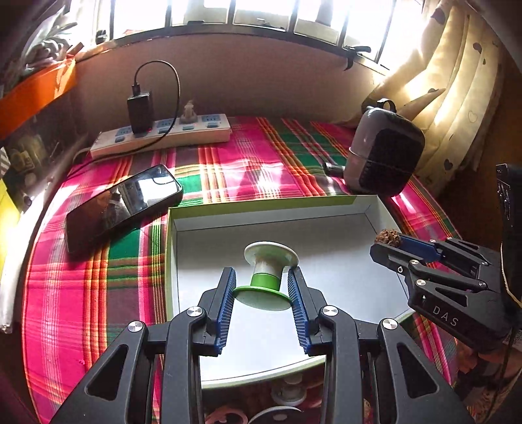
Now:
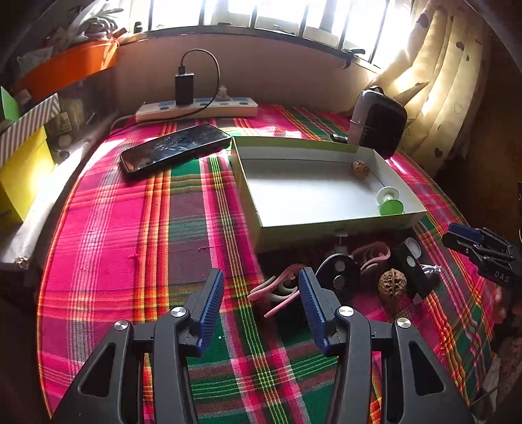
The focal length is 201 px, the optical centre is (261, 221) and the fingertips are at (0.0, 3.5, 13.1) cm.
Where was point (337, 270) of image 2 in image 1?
[276, 420]
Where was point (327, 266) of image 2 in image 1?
[264, 417]
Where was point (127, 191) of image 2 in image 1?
[70, 275]
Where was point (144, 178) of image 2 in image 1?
[85, 258]
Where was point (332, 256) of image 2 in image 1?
[272, 409]
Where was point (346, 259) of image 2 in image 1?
[290, 412]
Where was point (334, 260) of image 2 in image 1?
[273, 413]
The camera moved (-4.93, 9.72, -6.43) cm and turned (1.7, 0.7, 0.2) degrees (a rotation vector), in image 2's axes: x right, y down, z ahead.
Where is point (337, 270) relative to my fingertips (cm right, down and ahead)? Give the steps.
Same point in image 1: (276, 420)
Lens distortion: too large to triangulate
Depth by eye ≈ 14.3 cm
Right of the camera ≈ 5.8 cm
Down from the camera ≈ 3.8 cm
From the fingertips = (right, down, depth) - fingertips = (5.8, 3.8, 14.3) - (0.0, 3.5, 13.1) = (5.8, 0.3, 1.2) cm
Would closing now pinch that exact spot? no
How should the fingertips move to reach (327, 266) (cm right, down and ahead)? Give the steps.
Same point in image 1: (264, 417)
Lens distortion: too large to triangulate
Depth by eye ≈ 14.4 cm
Right of the camera ≈ 5.0 cm
Down from the camera ≈ 3.4 cm
From the fingertips = (right, down, depth) - fingertips = (5.0, 3.4, 14.4) - (0.0, 3.5, 13.1) = (5.0, -0.1, 1.3) cm
Would closing now pinch that exact spot? no
